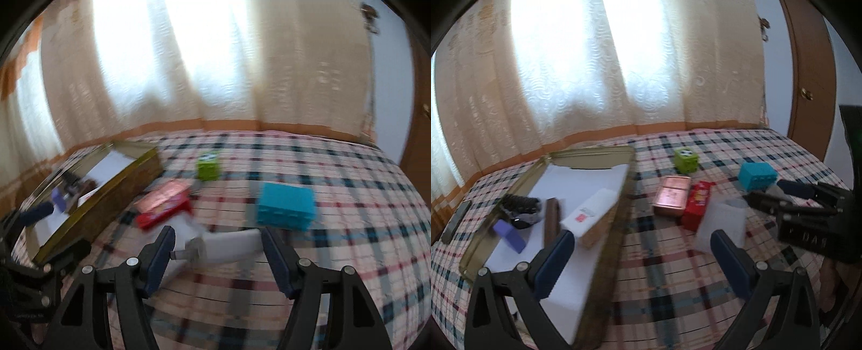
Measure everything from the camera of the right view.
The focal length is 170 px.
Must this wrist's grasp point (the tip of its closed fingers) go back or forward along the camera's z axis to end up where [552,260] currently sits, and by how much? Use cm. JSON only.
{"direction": "back", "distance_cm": 5.8}

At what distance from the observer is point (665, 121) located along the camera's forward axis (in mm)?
433

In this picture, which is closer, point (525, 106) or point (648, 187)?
point (648, 187)

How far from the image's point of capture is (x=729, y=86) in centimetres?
37.4

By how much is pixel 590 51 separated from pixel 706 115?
1.206 ft

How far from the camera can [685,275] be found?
143 millimetres

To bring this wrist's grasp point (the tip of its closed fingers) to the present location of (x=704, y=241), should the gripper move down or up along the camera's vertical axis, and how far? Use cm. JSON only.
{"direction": "down", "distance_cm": 2.3}

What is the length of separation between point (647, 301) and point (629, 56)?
0.459 meters

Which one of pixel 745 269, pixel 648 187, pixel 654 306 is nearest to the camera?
pixel 745 269

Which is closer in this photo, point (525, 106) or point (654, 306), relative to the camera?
point (654, 306)

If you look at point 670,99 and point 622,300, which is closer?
point 622,300

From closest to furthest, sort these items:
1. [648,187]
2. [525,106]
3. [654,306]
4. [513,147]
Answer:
1. [654,306]
2. [648,187]
3. [525,106]
4. [513,147]

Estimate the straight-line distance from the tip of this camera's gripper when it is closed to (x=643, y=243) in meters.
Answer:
0.061

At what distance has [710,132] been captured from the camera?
1.415ft

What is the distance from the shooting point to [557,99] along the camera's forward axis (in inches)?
14.19

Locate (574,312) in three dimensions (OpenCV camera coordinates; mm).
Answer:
(-63, 120, 109)

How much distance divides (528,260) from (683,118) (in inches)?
18.79

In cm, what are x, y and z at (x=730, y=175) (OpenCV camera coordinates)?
(16.0, -1.6, 26.6)

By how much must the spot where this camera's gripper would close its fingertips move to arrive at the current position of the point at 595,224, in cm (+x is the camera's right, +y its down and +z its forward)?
(-5.0, 1.0, 4.2)

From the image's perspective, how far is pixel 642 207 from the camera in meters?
0.229

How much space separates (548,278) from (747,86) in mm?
606

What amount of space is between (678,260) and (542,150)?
0.457m

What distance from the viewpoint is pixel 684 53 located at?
0.321 metres

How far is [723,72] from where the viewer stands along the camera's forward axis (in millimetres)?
344

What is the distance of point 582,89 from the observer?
355 millimetres

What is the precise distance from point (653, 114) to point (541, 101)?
0.998 ft

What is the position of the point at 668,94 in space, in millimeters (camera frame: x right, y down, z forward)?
(70, -235, 380)
